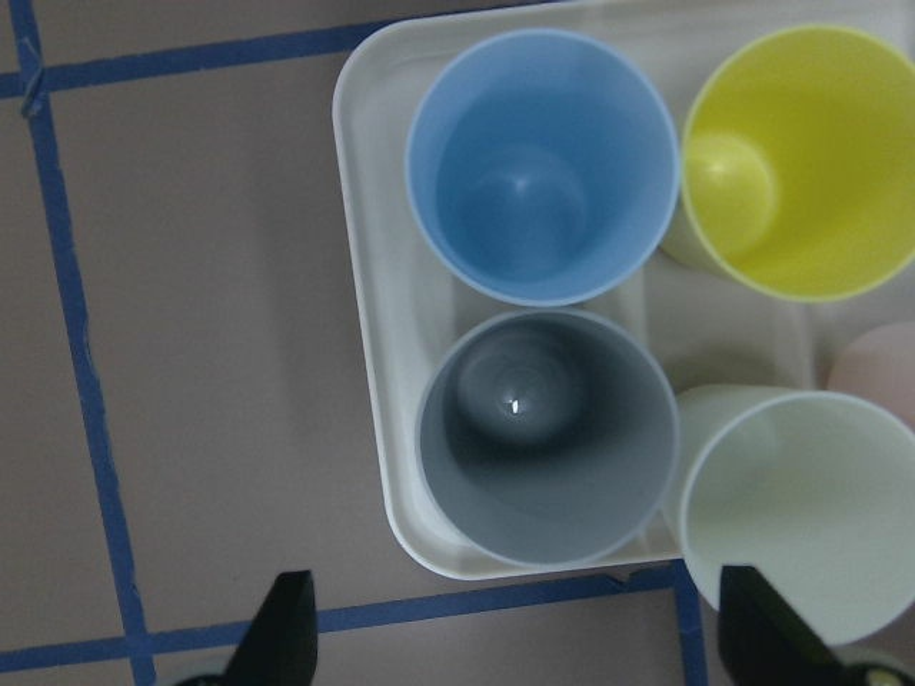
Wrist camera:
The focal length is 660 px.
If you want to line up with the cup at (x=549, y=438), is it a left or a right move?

Right

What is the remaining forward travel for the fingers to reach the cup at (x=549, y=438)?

Approximately 98 mm

